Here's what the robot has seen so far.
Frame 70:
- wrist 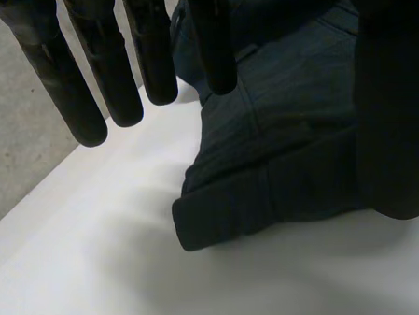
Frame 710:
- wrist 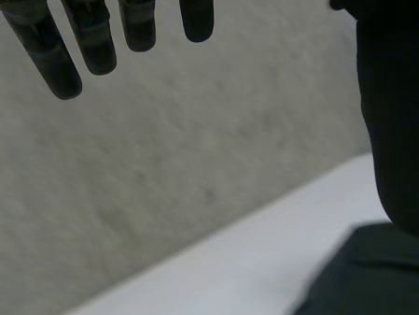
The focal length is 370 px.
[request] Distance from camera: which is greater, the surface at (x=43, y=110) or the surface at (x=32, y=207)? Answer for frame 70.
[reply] The surface at (x=43, y=110) lies farther out.
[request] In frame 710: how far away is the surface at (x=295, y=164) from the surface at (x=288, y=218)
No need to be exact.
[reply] Roughly 175 mm.
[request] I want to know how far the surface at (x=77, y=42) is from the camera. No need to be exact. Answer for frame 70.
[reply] That's 492 mm.
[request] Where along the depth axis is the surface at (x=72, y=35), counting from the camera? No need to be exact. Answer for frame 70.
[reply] 488 mm or so.
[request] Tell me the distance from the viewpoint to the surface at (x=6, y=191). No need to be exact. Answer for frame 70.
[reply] 443 mm, roughly.
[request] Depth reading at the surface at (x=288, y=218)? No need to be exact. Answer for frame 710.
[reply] Somewhere near 656 mm.
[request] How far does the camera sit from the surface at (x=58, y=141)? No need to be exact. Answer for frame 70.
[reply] Close to 479 mm.
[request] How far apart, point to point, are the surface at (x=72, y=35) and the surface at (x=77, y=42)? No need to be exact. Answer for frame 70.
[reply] Somewhere around 11 mm.
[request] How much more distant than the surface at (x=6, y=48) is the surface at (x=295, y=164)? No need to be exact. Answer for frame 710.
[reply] Roughly 273 mm.
